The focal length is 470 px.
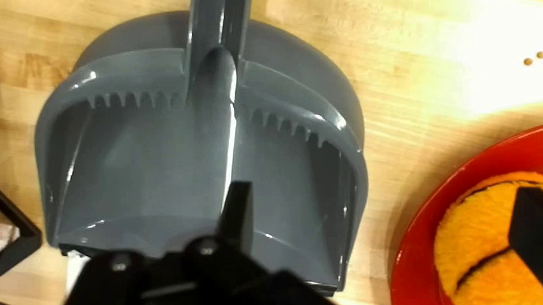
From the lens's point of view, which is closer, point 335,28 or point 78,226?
point 335,28

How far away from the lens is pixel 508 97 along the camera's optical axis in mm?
332

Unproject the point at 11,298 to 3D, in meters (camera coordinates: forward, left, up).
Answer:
(0.414, 0.218, -0.124)

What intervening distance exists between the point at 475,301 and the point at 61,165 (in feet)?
0.919

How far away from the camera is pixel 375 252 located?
0.382 m

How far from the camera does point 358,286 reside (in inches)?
15.54

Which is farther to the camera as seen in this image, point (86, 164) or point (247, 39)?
point (86, 164)

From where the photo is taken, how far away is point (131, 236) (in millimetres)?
378

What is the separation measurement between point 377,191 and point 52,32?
25.8cm

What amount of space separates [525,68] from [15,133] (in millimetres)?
370

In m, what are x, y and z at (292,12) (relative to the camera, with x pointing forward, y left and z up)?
(0.320, -0.014, 0.095)

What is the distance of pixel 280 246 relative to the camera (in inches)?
14.83

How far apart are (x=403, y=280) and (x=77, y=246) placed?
256mm

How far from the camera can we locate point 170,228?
37.4 centimetres

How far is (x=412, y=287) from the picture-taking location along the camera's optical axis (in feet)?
1.190

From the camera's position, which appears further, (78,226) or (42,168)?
(78,226)

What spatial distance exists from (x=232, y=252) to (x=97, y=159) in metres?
0.267

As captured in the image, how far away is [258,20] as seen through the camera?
1.058 feet

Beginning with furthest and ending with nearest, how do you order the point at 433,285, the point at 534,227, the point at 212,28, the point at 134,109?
the point at 433,285
the point at 134,109
the point at 212,28
the point at 534,227

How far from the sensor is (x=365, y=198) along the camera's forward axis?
0.304m

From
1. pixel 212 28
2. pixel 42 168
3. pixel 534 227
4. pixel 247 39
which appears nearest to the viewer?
pixel 534 227

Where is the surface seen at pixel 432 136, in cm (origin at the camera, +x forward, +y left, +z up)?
(34.5, -11.9, 1.2)

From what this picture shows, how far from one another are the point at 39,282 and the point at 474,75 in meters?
0.382
